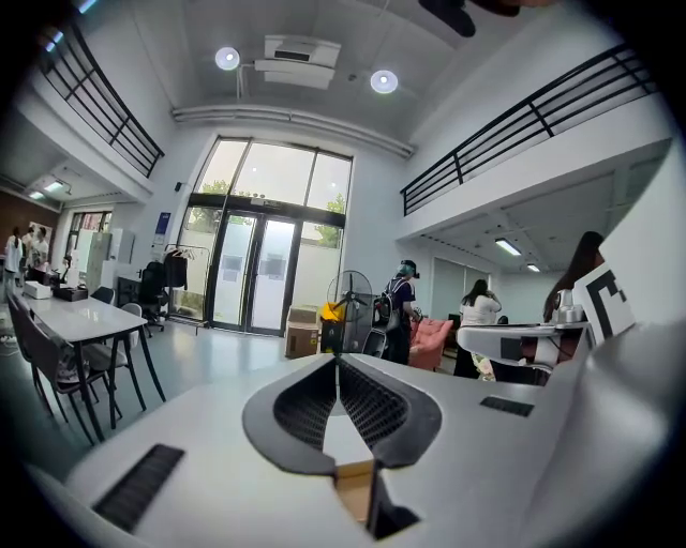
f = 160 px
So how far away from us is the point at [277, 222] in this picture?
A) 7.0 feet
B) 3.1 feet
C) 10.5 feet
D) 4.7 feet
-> C)
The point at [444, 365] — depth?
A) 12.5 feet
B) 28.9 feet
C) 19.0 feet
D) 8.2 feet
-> D)
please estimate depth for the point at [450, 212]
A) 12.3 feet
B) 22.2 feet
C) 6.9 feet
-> C)
